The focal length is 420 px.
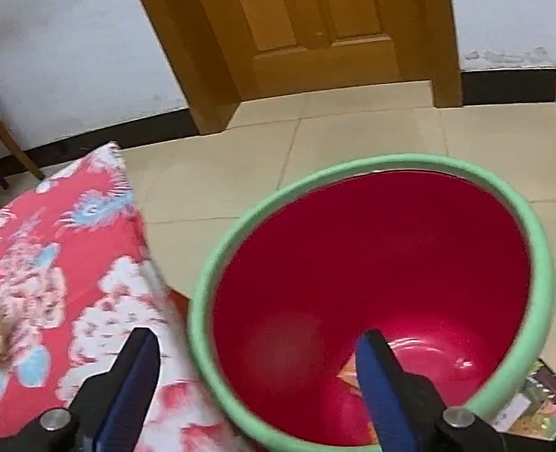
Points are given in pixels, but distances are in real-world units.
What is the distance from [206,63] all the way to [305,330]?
4.301 ft

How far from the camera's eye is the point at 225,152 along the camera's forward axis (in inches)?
57.67

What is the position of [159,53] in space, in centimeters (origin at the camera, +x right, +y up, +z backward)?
(-42.5, 62.9, -139.4)

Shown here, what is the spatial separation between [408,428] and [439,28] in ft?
4.250

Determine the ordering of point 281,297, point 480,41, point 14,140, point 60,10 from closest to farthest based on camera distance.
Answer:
1. point 281,297
2. point 480,41
3. point 60,10
4. point 14,140

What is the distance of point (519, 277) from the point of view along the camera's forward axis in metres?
0.258

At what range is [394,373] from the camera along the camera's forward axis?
9.1 cm

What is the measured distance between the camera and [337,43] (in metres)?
1.434

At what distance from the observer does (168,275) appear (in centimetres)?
111.6

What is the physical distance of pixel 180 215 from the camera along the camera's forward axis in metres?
1.293

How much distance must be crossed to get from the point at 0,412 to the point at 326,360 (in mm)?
328

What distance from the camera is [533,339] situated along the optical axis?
18.3cm

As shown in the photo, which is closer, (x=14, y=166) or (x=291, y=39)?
(x=291, y=39)

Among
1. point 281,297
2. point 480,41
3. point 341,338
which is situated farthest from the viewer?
point 480,41

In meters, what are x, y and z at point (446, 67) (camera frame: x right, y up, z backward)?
(0.538, 0.500, -1.189)

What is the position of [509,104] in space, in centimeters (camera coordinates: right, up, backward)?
(77.9, 40.6, -121.3)

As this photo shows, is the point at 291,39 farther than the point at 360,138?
Yes

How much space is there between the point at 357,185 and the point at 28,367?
0.304 meters

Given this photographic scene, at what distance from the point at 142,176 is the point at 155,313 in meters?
1.362

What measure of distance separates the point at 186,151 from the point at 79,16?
27.07 inches

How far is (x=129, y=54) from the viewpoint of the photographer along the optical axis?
141.4cm

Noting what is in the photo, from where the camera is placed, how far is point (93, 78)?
151.4 centimetres

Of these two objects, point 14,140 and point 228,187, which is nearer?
point 228,187
